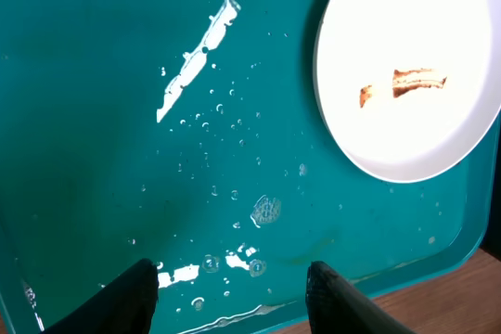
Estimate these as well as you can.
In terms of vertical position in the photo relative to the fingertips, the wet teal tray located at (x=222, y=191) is further up.
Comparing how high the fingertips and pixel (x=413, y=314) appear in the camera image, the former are higher.
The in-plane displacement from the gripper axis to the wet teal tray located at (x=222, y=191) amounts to 0.7 centimeters to the left and 4.2 centimeters down.
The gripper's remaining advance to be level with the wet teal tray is 12.3 centimeters.
